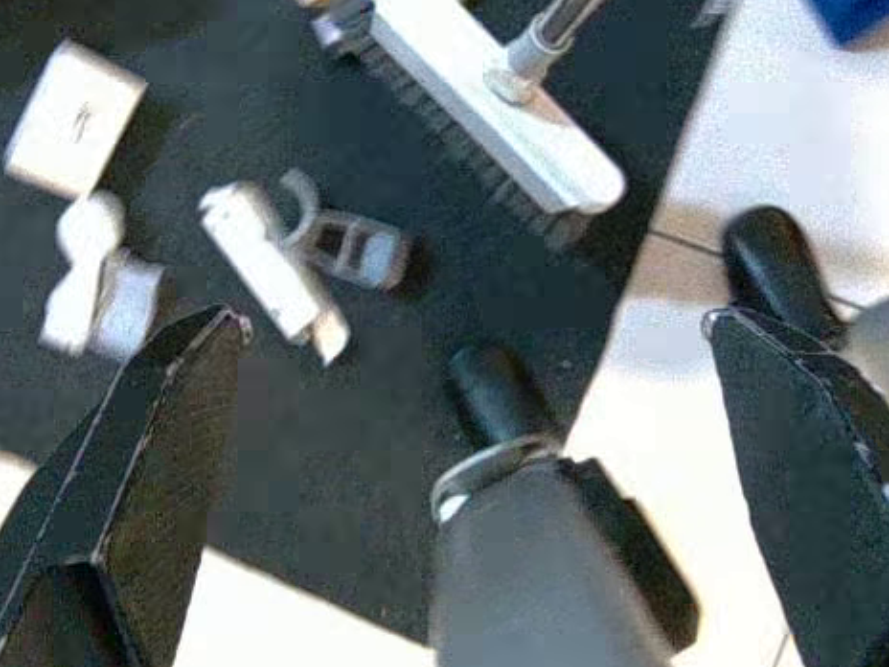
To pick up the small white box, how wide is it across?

~7.3 centimeters

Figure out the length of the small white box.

~11.6 centimeters

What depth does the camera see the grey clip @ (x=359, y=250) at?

~64.1 centimeters

